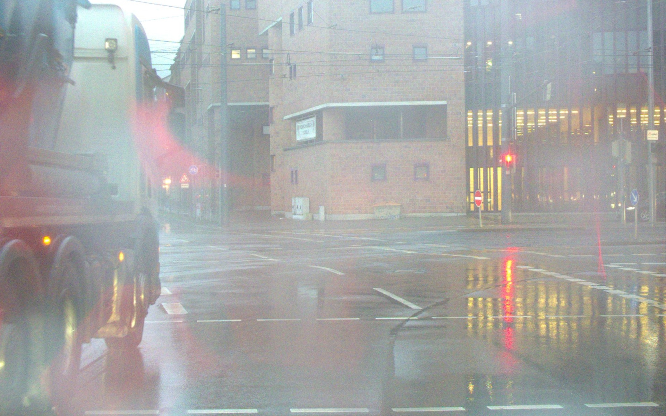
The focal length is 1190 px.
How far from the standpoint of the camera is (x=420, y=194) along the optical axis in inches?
2620

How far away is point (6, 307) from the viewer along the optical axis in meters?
6.09

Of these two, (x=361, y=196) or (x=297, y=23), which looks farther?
(x=297, y=23)

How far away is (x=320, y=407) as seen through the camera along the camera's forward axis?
8.42 metres

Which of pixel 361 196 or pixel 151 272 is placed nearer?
pixel 151 272

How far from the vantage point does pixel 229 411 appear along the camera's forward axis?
8.19 m

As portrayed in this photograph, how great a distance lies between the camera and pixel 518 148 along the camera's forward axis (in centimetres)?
5824

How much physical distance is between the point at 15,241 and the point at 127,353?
432 cm

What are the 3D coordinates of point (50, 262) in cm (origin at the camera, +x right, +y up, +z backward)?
(-151, -31, -642)

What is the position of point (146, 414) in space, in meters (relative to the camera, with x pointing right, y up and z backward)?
(-1.24, -1.41, -8.00)

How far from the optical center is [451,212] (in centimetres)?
6647

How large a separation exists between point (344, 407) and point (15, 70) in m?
3.54

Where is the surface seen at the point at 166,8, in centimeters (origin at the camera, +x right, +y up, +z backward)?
(-146, 172, -1053)

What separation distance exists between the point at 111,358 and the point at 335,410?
312 cm

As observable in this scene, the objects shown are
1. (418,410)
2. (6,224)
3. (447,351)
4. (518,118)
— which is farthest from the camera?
(518,118)

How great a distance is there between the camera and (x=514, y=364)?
10470 millimetres

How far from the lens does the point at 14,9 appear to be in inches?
242

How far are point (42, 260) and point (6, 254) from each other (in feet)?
0.64

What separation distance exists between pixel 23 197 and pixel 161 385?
11.3 ft

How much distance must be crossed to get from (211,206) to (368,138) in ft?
53.5

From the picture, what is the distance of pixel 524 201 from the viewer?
65268 millimetres

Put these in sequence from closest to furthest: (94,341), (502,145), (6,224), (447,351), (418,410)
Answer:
1. (6,224)
2. (418,410)
3. (94,341)
4. (447,351)
5. (502,145)

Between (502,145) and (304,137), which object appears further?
(304,137)
